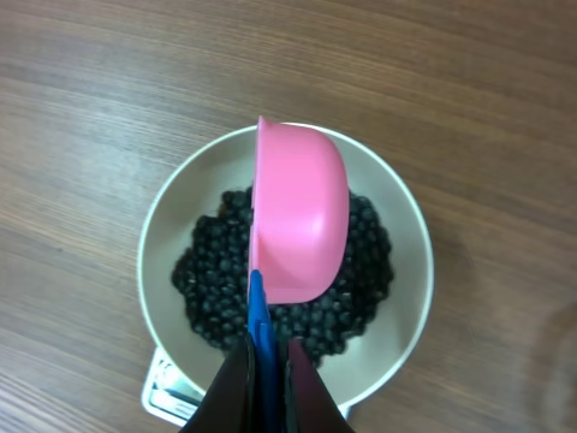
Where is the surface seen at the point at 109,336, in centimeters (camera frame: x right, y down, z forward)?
(-15.3, 10.3, 32.6)

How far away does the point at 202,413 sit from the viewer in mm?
60

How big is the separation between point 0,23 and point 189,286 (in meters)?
0.345

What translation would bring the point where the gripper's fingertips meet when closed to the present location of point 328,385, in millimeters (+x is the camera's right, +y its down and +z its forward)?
(29, 66, 138)

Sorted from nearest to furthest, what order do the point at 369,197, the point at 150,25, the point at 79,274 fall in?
1. the point at 369,197
2. the point at 79,274
3. the point at 150,25

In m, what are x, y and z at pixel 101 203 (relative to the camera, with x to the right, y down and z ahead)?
(-0.168, -0.011, 0.341)

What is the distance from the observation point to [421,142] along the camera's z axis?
32.7cm

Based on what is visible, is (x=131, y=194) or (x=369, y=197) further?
(x=131, y=194)

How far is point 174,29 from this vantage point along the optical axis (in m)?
0.357

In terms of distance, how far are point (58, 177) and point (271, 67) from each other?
0.218 meters

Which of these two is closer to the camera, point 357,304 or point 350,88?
point 357,304

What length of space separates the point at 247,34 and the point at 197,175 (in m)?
0.176

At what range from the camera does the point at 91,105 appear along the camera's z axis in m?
0.354

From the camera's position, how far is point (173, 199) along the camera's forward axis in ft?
0.781

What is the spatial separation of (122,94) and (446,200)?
0.301m

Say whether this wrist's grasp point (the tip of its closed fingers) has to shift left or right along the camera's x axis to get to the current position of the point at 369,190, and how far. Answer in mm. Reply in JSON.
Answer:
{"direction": "right", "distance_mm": 56}

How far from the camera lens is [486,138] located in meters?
0.324

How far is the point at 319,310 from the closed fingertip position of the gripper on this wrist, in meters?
0.165

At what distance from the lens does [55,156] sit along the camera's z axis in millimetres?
350

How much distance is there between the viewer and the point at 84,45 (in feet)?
1.187

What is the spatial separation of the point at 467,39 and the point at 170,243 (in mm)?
296

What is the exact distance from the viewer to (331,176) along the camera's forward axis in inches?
5.27

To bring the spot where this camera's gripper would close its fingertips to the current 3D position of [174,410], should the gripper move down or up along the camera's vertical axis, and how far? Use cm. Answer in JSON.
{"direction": "down", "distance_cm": 11.7}

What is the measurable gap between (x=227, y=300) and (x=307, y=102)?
0.596ft

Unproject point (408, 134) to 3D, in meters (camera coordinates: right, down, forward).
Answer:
(0.099, -0.069, 0.329)

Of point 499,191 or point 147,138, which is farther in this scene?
point 147,138

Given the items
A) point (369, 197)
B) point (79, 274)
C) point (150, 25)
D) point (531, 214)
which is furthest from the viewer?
point (150, 25)
